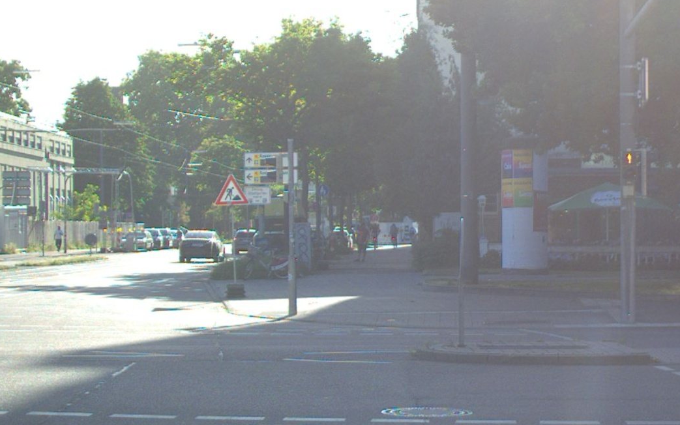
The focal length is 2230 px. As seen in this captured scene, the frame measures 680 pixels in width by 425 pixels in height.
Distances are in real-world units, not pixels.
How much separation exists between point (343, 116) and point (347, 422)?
193 feet

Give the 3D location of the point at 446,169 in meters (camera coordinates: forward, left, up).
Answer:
(72.32, -3.44, 1.40)

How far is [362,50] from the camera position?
249 feet

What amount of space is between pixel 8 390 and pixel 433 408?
13.3 ft

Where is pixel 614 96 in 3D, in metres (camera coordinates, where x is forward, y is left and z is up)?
(45.16, -5.56, 2.33)

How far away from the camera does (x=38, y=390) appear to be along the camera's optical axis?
816 inches

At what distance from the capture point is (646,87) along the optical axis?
40485 millimetres

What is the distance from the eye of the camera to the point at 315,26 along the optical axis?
79511 millimetres

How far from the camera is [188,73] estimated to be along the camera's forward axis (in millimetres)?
79134

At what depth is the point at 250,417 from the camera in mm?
18444

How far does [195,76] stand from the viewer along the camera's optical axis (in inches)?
3117

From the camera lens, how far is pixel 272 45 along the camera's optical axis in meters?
78.3

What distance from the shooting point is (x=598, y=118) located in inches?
1825

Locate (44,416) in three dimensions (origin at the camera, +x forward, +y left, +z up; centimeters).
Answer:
(1820, 240, -165)
